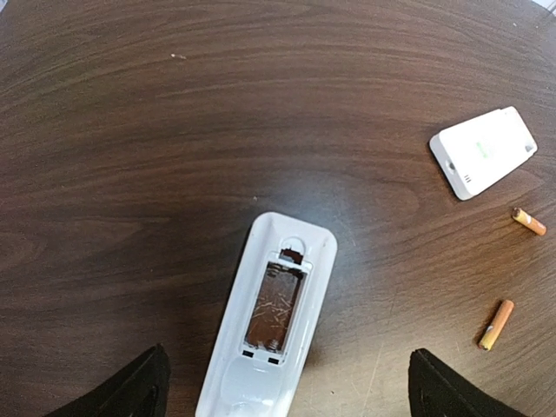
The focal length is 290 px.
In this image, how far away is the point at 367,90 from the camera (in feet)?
0.691

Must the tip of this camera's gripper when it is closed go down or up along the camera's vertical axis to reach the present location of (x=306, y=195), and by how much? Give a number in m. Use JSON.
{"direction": "up", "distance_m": 0.067}

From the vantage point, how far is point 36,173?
0.162 m

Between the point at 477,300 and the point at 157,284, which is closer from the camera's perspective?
the point at 157,284

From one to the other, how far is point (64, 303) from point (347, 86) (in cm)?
25.5

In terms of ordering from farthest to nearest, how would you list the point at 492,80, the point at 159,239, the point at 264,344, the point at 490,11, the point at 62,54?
the point at 490,11, the point at 492,80, the point at 62,54, the point at 159,239, the point at 264,344

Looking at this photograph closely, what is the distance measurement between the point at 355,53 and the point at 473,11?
0.261 m

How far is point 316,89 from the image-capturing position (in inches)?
8.04

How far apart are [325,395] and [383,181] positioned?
14.5 centimetres

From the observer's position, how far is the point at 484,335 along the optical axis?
172 mm

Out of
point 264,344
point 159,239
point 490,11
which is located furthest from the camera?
point 490,11

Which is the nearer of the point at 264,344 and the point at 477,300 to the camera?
the point at 264,344

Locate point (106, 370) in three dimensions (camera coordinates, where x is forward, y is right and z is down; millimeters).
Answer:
(140, -111, 95)

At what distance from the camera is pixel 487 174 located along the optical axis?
0.188 metres

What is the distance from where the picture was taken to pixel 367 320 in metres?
0.169

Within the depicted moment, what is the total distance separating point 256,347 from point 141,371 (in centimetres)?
7.3

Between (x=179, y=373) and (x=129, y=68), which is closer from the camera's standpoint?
(x=179, y=373)

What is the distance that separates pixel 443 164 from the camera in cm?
19.6

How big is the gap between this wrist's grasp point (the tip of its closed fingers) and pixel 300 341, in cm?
5.1

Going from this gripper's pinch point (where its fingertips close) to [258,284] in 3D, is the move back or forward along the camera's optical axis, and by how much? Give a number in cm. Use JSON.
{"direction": "forward", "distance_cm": 5.3}

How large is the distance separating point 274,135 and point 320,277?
0.322 ft

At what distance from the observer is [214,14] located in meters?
0.214

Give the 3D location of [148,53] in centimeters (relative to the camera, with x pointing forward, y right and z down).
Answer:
(19.6, -11.3, -13.4)

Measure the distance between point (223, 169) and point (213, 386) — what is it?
0.418 feet

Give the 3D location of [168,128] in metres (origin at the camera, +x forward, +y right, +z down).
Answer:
(0.182, -0.080, -0.061)

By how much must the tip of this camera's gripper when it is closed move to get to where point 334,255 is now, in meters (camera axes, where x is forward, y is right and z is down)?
(0.066, 0.026, -0.032)

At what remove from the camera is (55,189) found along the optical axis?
16.2 centimetres
